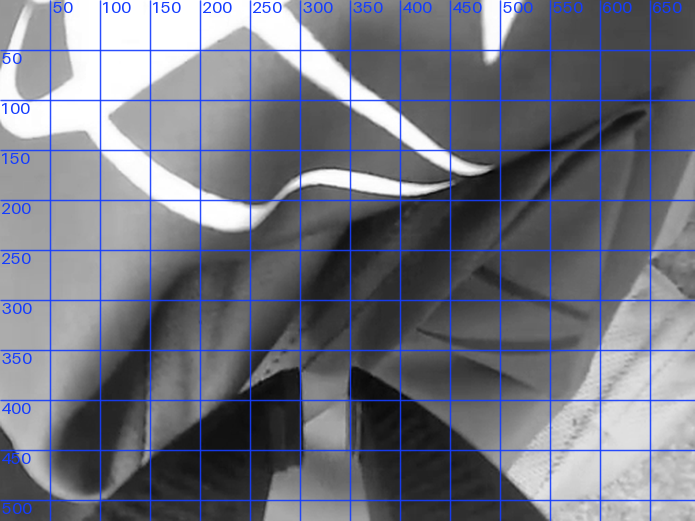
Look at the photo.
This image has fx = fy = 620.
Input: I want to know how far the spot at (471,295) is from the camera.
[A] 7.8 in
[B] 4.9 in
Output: B
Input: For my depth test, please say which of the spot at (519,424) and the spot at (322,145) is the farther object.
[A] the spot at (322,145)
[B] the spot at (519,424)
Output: B
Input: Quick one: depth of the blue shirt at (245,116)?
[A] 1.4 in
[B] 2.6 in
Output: B
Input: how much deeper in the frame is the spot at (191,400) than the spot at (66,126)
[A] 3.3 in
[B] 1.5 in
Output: B
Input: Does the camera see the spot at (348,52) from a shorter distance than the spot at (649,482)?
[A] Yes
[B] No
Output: A
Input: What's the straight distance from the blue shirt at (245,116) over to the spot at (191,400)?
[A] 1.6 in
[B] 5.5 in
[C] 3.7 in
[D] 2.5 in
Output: D
